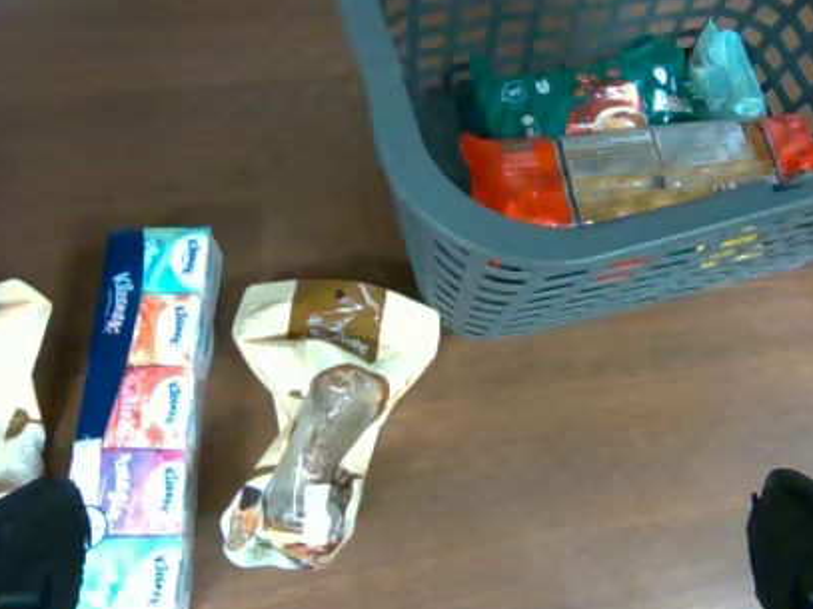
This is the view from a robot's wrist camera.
- Tell me the sideways distance I'd have to cover to line up with the multicolour tissue pack. (in cm) Reply in plain English.
- Approximately 19.5 cm left.
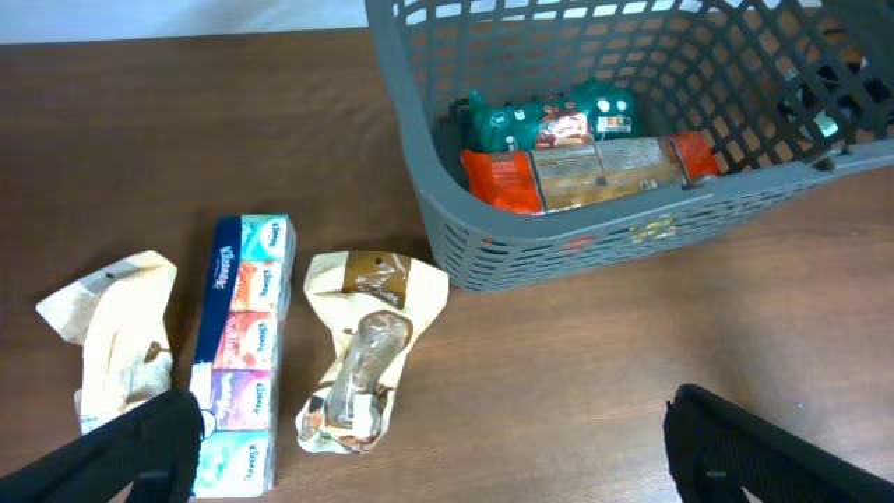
- Tell me the sideways distance I'd have to cover to line up with the tissue multipack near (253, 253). (in cm) Reply in plain English.
- Approximately 19.7 cm left.
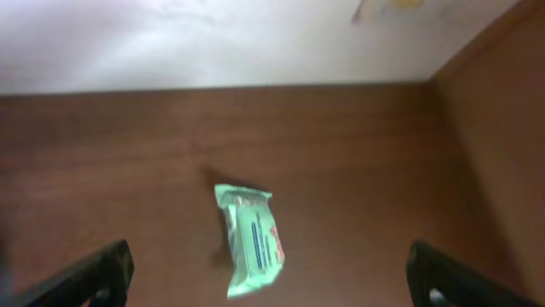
- Tell me the sideways distance I'd have to cover to line up with the mint-green plastic packet. (in cm) Reply in plain English.
- Approximately 1.4 cm left.
